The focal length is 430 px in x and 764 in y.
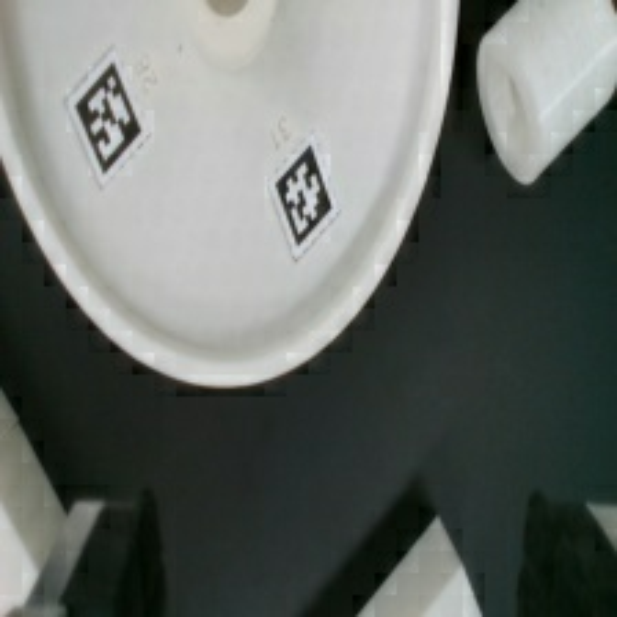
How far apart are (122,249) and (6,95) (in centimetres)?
5.5

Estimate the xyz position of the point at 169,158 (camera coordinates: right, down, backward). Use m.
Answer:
(-0.064, -0.037, -0.196)

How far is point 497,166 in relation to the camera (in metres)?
0.223

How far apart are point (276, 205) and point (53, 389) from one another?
0.114 meters

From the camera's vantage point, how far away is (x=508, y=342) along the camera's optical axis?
234mm

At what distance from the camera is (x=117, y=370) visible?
20.6 centimetres

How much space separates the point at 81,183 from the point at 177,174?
0.041 m

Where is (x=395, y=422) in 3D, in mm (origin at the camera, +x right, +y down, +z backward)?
(43, 35, -228)

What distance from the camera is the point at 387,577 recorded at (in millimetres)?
237

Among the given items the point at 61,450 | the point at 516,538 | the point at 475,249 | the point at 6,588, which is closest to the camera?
the point at 6,588

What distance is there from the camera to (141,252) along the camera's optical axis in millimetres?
198

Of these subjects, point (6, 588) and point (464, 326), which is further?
point (464, 326)

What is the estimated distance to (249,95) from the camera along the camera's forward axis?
0.197 m

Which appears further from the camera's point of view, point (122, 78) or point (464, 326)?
point (464, 326)

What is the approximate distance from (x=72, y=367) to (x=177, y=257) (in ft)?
0.186

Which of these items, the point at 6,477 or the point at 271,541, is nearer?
the point at 6,477

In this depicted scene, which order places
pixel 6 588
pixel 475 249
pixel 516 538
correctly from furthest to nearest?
pixel 516 538
pixel 475 249
pixel 6 588

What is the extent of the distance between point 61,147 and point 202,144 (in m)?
0.059

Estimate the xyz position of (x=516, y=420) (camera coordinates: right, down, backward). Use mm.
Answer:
(111, 36, -239)

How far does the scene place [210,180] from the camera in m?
0.199

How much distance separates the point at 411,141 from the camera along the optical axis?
204mm

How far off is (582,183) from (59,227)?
25.6 cm

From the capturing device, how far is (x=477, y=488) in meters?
0.240
